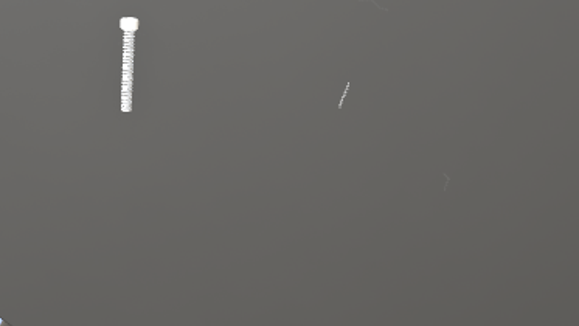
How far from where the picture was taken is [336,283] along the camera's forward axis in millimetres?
303

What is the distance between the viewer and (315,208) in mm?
293

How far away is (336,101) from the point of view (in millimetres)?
280

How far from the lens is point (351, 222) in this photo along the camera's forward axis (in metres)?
0.295

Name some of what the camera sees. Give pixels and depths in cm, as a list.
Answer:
- bolt (128, 61): 26.6 cm

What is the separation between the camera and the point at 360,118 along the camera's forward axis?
28.2 centimetres

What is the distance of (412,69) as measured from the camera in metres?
0.278

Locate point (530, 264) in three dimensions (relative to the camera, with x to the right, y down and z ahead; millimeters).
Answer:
(93, 40, 305)

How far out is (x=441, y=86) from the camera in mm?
280

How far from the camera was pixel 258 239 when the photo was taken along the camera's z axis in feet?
0.969
